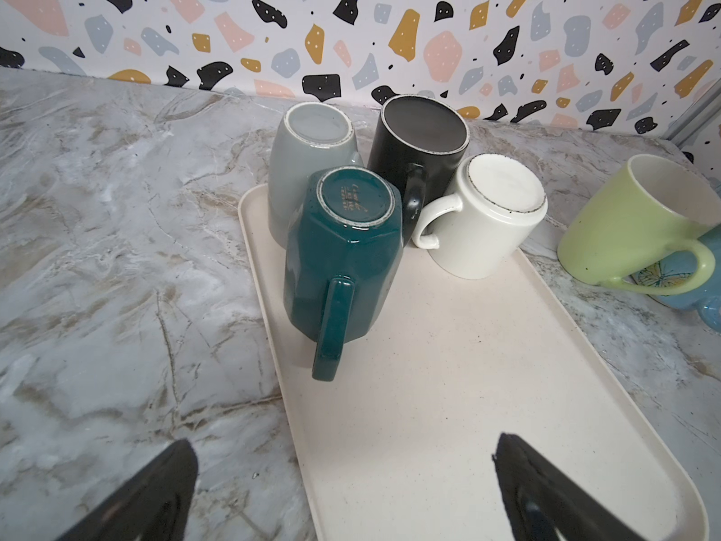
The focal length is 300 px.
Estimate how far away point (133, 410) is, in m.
0.203
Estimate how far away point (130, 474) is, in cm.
18.6
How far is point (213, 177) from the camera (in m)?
0.321
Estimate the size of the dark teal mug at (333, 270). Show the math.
Real span: about 12.1 cm
Opposite edges: (307, 336), (373, 172)
Span in the image = sqrt((373 - 307)^2 + (336 - 172)^2) = 177 px
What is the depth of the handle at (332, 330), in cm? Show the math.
Real span: about 6.7 cm
Opposite edges: (322, 380), (343, 277)
Span in the image = sqrt((343 - 322)^2 + (380 - 277)^2) = 105 px
Distance = focal length * real span / span in the image = 300 * 6.7 / 105 = 19.1 cm
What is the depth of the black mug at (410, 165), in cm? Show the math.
Real span: about 7.2 cm
Opposite edges: (372, 146), (447, 185)
Span in the image = sqrt((447 - 372)^2 + (185 - 146)^2) = 85 px
Distance = focal length * real span / span in the image = 300 * 7.2 / 85 = 25.4 cm
